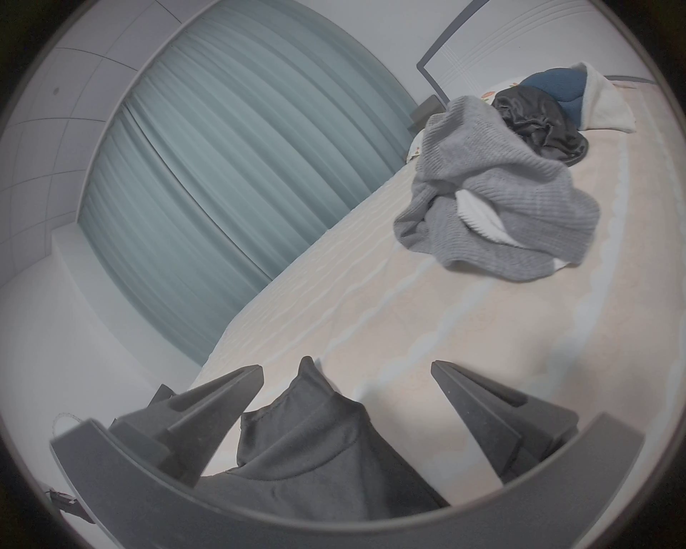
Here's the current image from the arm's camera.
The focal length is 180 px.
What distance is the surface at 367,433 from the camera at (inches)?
3.7
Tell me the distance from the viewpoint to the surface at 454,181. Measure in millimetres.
150
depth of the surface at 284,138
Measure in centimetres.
102.6
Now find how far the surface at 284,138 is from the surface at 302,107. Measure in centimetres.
25.1
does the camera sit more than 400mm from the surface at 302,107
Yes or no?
yes
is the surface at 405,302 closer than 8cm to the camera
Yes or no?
no
